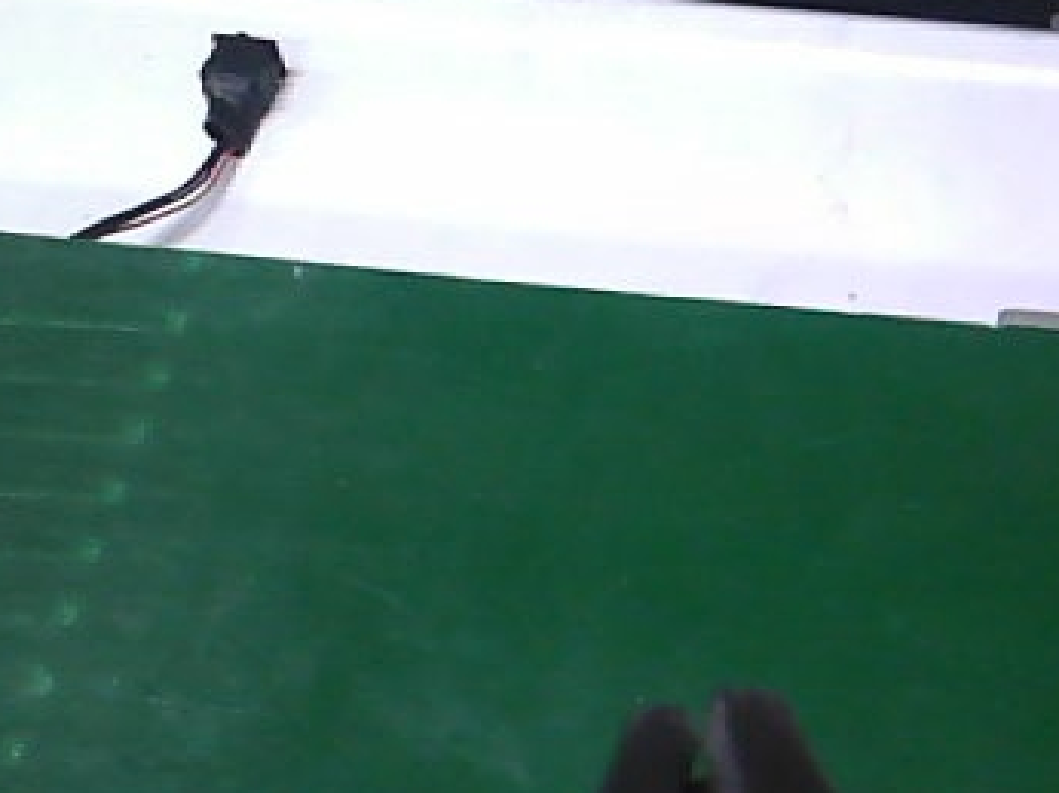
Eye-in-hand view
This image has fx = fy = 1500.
Tell me how long the small black connector at pixel column 243, row 75 is, end to end. No need to be exact. Answer: 37 mm
how far away is the small black connector at pixel column 243, row 75 from the camera in this shot
No need to be exact. Answer: 471 mm
